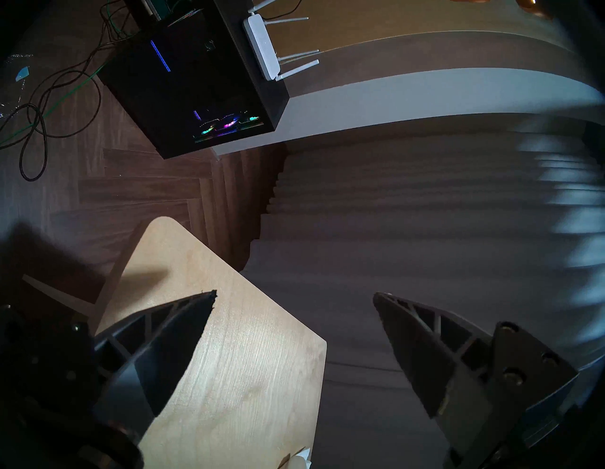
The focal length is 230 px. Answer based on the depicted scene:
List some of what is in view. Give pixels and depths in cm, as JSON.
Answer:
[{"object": "black computer case", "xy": [196, 92], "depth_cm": 69.1}, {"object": "white router", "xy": [265, 45], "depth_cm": 64.7}]

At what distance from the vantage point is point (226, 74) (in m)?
0.64

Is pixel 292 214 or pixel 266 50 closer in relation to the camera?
pixel 266 50

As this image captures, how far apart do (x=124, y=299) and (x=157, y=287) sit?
29 millimetres

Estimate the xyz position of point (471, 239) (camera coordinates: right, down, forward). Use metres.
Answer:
(0.950, 0.034, 1.164)

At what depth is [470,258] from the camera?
1.11m

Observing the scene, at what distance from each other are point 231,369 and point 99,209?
2.578ft

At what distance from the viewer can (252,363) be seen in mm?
287

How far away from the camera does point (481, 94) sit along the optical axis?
0.74 m

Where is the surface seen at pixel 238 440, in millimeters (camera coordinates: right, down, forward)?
(-74, 256, 243)

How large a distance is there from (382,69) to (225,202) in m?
1.06

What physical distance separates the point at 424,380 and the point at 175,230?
0.635 ft

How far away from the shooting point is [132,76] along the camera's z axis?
0.64m

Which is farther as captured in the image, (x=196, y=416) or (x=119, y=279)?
(x=196, y=416)

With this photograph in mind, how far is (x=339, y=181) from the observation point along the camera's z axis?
173.3 cm

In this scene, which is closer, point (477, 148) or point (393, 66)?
point (393, 66)

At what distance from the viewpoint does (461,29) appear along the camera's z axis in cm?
91.1

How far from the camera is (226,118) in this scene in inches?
30.23
